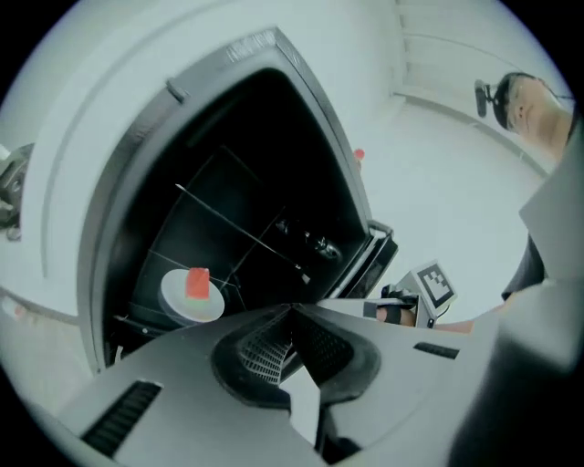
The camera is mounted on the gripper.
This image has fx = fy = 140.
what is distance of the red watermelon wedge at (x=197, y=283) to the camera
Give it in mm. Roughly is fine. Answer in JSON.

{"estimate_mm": 267}

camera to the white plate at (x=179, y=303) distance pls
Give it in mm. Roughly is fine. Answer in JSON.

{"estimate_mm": 217}

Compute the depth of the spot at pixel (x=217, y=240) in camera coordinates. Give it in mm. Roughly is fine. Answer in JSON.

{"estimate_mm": 400}

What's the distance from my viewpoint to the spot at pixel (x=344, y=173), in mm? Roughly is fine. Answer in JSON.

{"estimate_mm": 173}

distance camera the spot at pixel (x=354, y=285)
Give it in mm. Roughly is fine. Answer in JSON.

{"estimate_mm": 274}

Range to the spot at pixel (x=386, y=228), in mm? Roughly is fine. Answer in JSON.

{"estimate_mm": 275}

